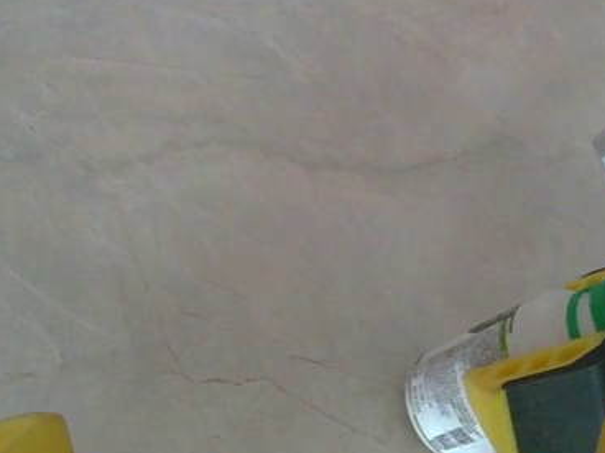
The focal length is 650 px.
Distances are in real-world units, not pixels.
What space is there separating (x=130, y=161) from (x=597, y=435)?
8.56 inches

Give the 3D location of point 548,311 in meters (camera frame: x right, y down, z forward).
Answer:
(0.091, 0.031, 0.236)

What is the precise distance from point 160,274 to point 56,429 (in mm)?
188

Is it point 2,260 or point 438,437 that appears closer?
point 2,260

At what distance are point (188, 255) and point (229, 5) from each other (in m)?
0.163

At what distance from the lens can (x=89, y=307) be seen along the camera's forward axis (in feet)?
0.847

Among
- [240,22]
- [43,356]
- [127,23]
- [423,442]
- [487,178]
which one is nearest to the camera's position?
[43,356]

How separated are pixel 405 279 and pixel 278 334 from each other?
8.1cm

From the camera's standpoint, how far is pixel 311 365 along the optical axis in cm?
28.9

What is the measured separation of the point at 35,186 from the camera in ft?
0.888

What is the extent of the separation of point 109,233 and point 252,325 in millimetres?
72

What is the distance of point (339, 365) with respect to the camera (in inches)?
11.64

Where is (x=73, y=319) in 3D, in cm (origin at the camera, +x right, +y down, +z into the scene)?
(-8.8, 3.6, 25.3)

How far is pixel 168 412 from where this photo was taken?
0.253 meters

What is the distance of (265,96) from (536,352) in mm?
198

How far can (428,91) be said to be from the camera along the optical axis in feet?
1.367

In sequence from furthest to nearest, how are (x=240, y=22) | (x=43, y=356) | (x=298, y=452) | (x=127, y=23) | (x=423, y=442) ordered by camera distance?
1. (x=240, y=22)
2. (x=127, y=23)
3. (x=423, y=442)
4. (x=298, y=452)
5. (x=43, y=356)

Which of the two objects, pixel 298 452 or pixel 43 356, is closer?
pixel 43 356

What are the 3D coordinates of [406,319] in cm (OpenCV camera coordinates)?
(5.3, 4.6, 32.5)

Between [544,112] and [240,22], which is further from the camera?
[544,112]

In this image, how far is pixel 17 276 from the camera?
0.251 m

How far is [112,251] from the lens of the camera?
0.273 meters

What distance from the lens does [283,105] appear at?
0.353 metres
